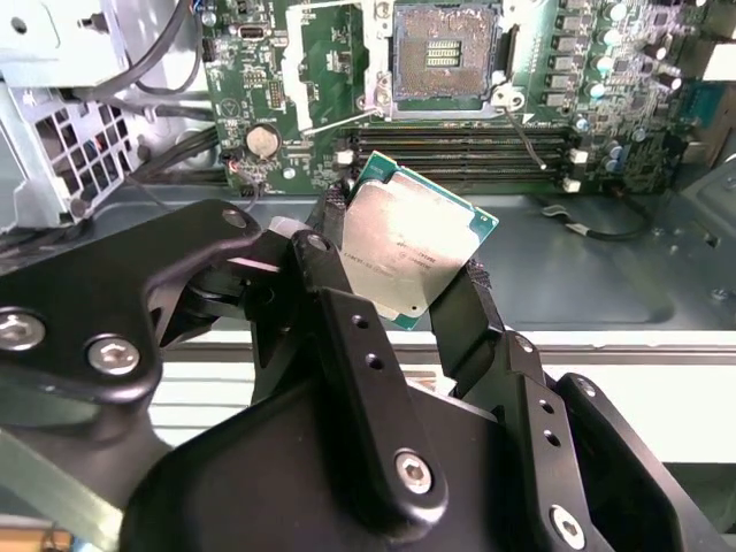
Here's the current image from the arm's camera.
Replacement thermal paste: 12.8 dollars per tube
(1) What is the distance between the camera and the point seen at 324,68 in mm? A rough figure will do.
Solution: 272 mm.
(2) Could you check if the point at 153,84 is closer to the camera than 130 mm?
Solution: No.
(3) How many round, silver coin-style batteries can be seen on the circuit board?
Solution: There is one coin-style battery.
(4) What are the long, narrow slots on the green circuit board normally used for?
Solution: Holding memory modules
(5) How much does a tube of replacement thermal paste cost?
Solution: A tube of replacement thermal paste costs 12.8 dollars.
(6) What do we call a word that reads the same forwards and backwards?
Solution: A palindrome
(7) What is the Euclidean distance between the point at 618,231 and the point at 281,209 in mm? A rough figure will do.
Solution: 216 mm.
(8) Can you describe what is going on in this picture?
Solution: A black robotic gripper is holding a square computer chip with a silvery metal top. Behind it is an open computer case with a green circuit board, an empty processor socket and several cables. The gripper's dark arms and silver screws fill much of the lower part of the view.
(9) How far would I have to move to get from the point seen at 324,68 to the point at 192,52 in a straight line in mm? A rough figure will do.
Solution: 85 mm.
